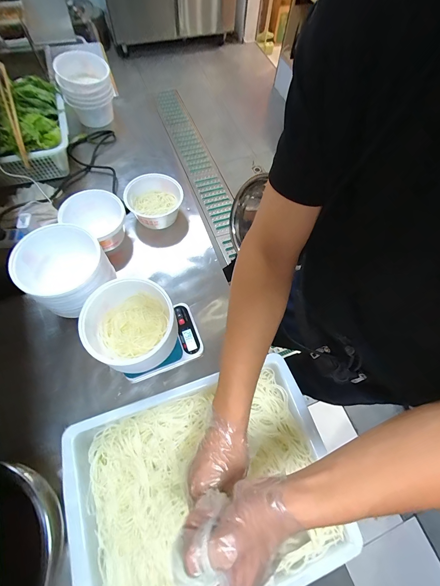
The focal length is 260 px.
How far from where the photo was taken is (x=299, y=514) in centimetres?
24.4

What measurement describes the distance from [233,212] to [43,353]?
688 mm

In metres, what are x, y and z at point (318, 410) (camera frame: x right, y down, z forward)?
(0.493, 0.586, 1.304)

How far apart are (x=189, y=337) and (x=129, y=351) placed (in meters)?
0.183

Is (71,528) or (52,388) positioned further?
(52,388)

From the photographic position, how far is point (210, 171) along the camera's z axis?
6.068 feet

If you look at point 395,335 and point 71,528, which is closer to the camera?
point 395,335

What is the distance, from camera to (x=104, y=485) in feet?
1.475

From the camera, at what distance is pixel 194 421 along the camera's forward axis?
491mm

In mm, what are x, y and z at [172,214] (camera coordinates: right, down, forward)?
(-140, -231, 768)

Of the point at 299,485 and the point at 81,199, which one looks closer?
the point at 299,485

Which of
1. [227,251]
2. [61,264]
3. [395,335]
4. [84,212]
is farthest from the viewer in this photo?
[227,251]

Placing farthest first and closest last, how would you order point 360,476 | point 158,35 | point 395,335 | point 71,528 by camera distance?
point 158,35 > point 71,528 > point 395,335 > point 360,476

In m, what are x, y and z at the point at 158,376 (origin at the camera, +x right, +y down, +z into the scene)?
(-0.148, 0.202, 0.629)

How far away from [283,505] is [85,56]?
1119 mm

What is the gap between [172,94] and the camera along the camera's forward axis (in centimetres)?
190.5

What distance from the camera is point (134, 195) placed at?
0.759 meters

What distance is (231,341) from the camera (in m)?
0.341

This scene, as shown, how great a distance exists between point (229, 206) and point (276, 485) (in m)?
1.710

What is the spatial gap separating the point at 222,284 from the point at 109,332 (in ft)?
1.157

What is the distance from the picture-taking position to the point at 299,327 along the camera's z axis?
0.485 metres

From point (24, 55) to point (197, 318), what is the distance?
53.56 inches

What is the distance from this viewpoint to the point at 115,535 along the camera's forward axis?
422 mm
